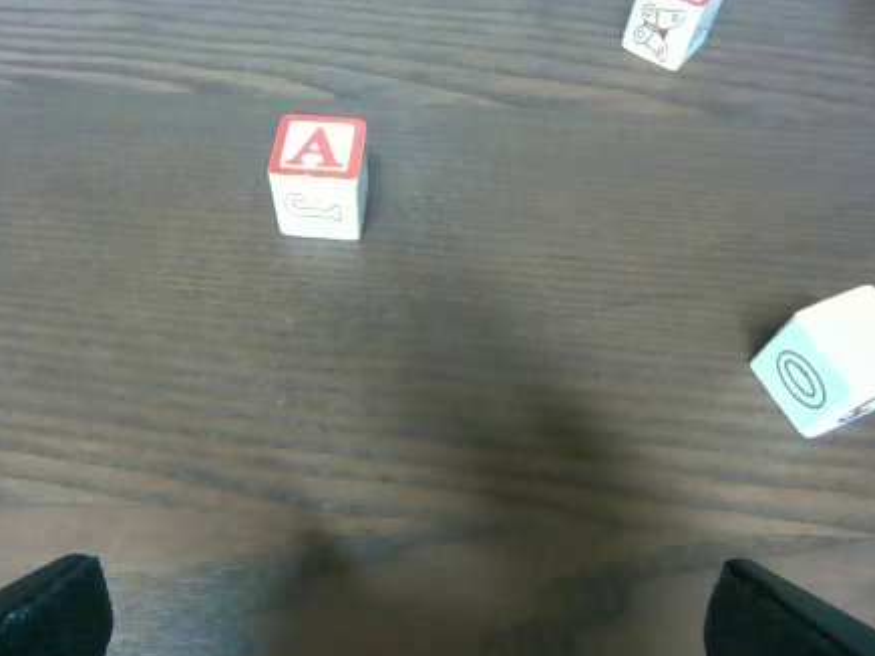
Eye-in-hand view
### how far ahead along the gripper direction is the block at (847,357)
0.094 m in the pointing direction.

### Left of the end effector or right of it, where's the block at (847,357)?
That's right.

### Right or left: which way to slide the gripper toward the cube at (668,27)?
Easy: right.

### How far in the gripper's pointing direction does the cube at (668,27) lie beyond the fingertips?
Around 0.245 m to go.

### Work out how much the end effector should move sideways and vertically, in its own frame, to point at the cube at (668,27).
Go 0.115 m right and 0.079 m up.

